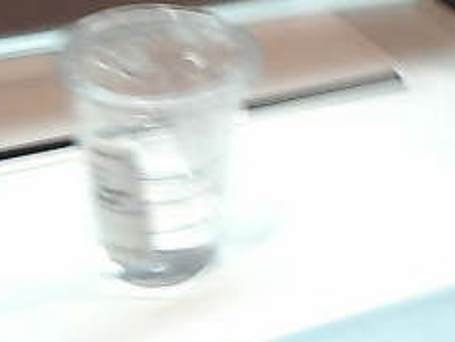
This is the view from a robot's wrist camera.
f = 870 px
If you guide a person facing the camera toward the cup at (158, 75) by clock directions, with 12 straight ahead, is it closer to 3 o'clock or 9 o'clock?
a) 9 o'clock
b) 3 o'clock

b

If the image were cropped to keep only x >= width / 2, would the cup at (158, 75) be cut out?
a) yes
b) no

a

